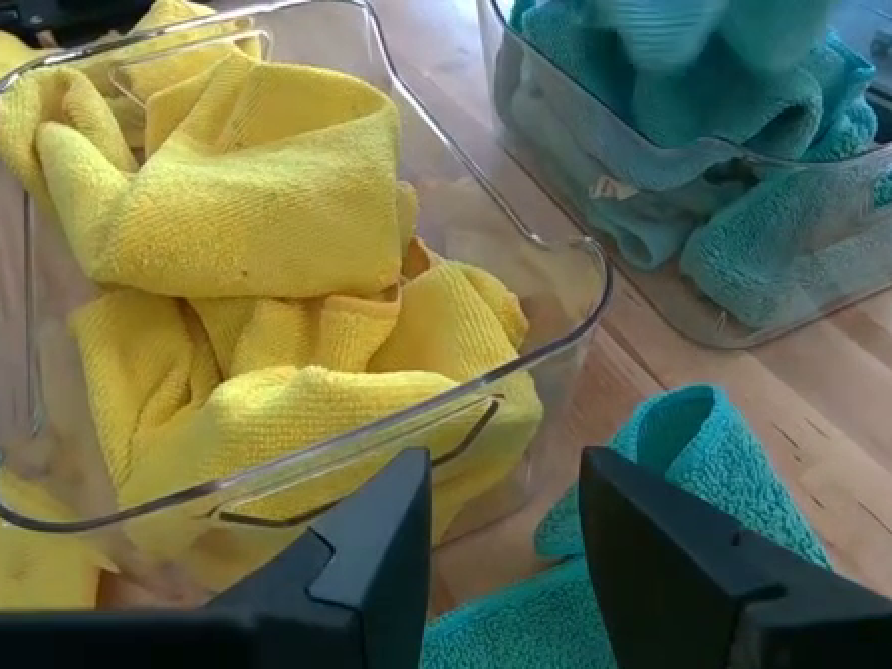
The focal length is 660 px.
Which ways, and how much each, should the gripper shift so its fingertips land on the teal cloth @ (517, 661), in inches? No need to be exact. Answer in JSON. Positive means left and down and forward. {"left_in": 0, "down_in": 4, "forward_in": 3}
